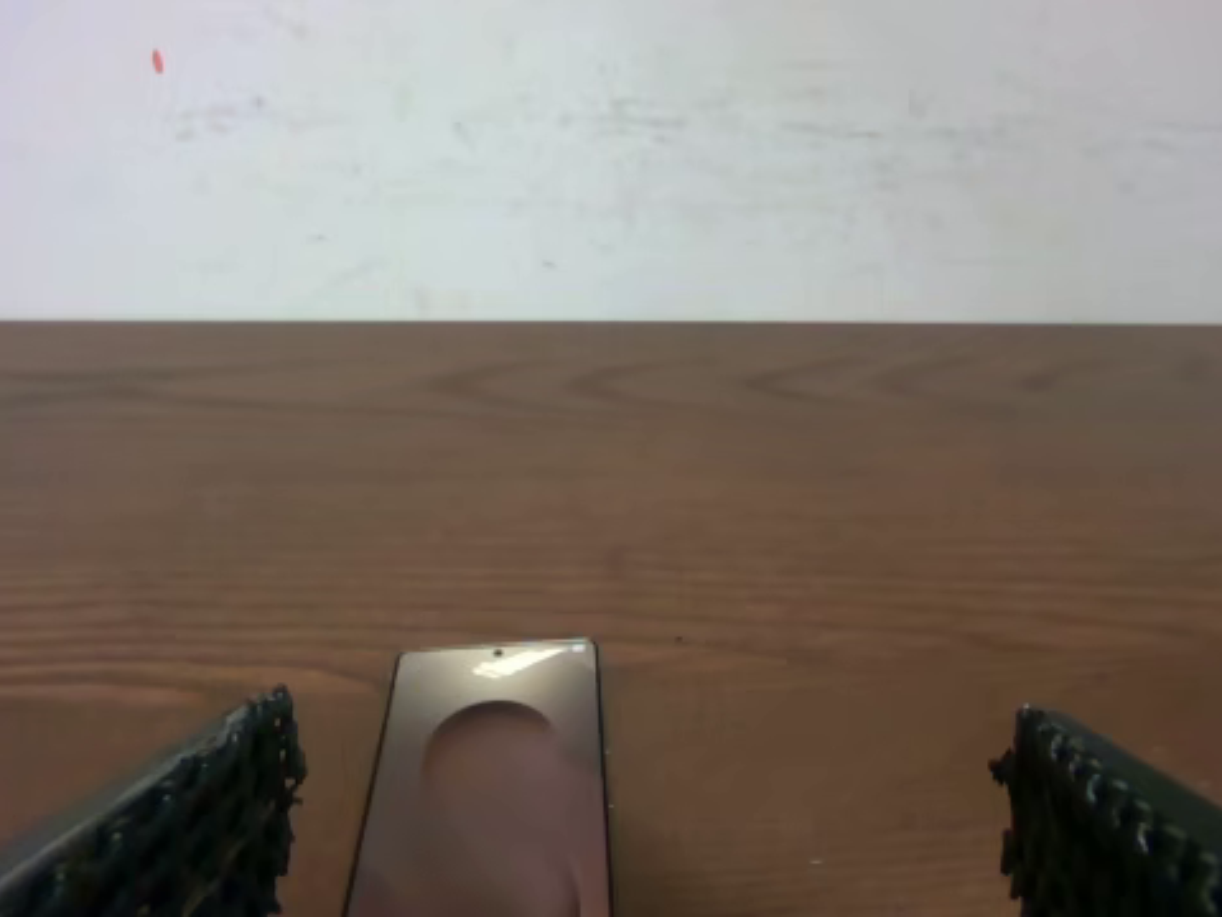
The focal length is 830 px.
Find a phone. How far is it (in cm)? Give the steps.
Pixel: (487, 811)
Edges: (372, 778), (604, 778)
Apparent size = 604 - 372 = 232 px
Physical size ≈ 7.9 cm
Distance = focal length · physical size / apparent size = 830 · 7.9 / 232 = 28.3 cm
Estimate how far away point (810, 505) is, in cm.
43.6
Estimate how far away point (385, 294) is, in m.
0.590
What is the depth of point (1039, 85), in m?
0.586
